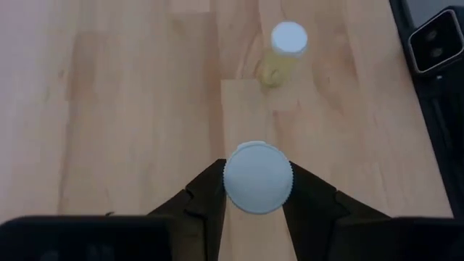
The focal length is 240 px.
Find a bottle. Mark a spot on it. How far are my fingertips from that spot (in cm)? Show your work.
Where the fingertips would meet: pixel (255, 174), depth ≈ 11.0 cm
Bottle: pixel (288, 36), depth ≈ 16.9 cm
Ahead = object depth − fingertip depth = 16.9 − 11.0 = 5.9 cm
Right of the fingertips ≈ 3.0 cm
Down from the fingertips ≈ -8.9 cm
Straight-line distance = √(ahead² + right² + down²) = √(5.9² + 3.0² + (-8.9)²) = 11.1 cm
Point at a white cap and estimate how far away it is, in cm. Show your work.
Location: (258, 172)
Edges: (258, 141), (258, 213)
Apparent size = 213 − 141 = 72 px
Physical size ≈ 2.6 cm
Distance = focal length × physical size / apparent size = 240 × 2.6 / 72 = 8.7 cm
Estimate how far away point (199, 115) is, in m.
0.212
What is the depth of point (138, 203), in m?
0.188
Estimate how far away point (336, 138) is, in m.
0.216
